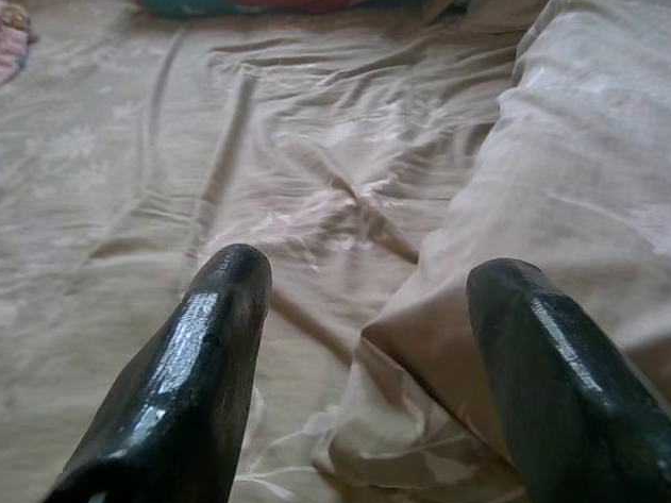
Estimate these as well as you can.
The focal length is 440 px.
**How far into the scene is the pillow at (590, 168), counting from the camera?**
Estimated at 28 centimeters.

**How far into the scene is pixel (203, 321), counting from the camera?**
Estimated at 7 centimeters.

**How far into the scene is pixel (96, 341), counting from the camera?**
Estimated at 35 centimeters.

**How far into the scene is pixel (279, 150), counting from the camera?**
Estimated at 52 centimeters.

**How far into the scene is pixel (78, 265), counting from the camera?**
Estimated at 42 centimeters.

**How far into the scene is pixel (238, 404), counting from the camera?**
Estimated at 7 centimeters.

